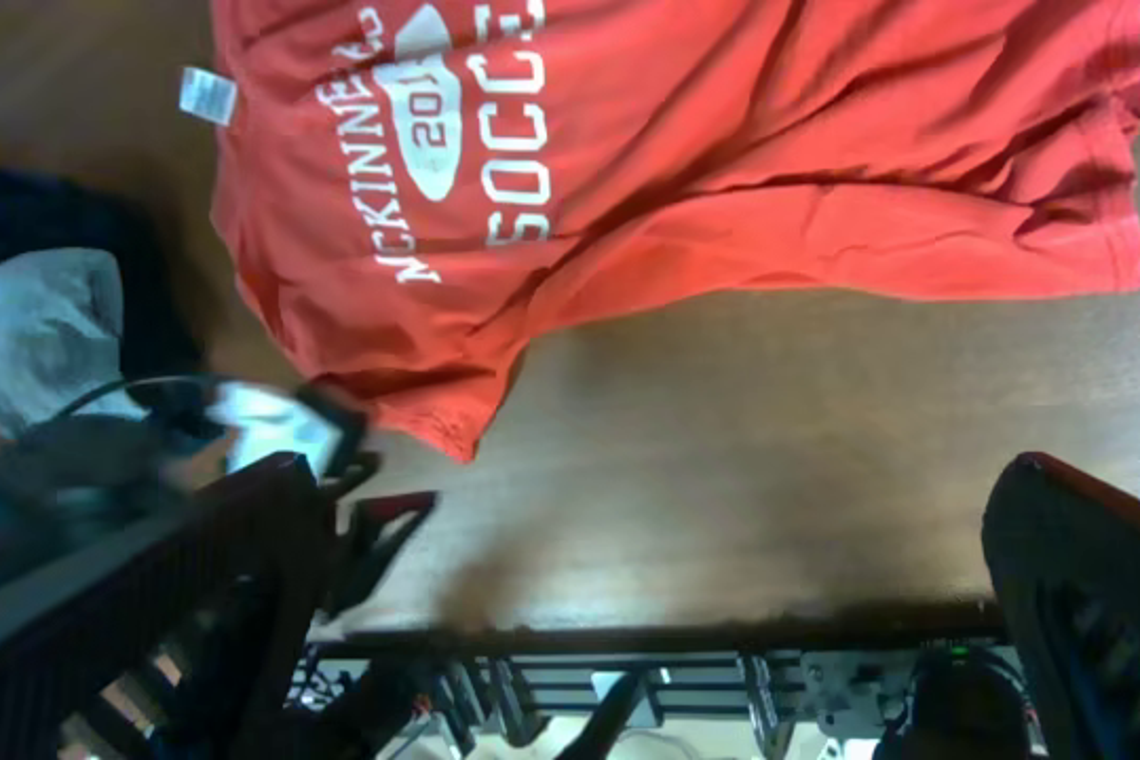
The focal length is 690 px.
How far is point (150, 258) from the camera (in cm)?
62.6
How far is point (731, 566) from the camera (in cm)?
48.1
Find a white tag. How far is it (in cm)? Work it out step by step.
Position in the image: (207, 102)
Edges: (182, 87), (232, 104)
Span in the image = sqrt((232 - 182)^2 + (104 - 87)^2) = 53 px
True span ≈ 4.2 cm
Depth = focal length * true span / span in the image = 690 * 4.2 / 53 = 54.7 cm
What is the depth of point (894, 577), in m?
0.436
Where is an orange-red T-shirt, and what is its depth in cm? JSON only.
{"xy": [522, 167], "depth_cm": 46.4}
